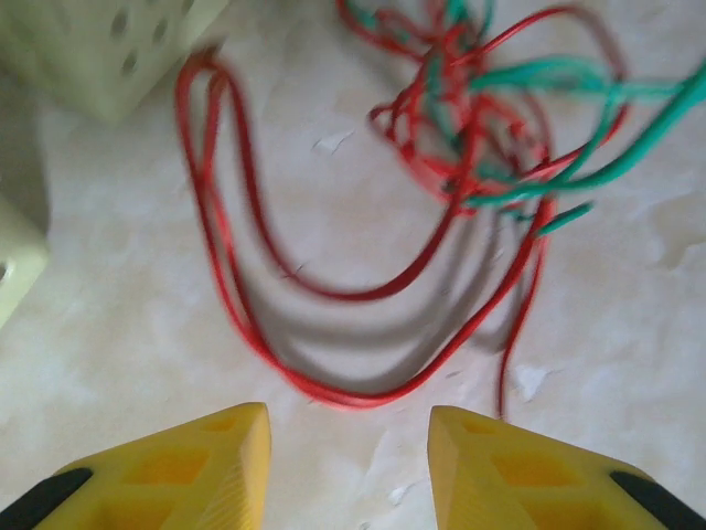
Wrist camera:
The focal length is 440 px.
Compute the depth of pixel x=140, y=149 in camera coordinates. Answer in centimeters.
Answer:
Somewhere near 14.4 centimeters.
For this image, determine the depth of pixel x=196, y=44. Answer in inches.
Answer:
About 6.2 inches.
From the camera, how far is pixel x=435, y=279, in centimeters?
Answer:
16.0 centimeters from the camera.
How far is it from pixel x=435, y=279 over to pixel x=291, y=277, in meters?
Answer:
It comes to 0.053 meters.
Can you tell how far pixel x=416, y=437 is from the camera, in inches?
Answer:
Around 5.7 inches.
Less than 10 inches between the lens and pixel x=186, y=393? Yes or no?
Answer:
Yes
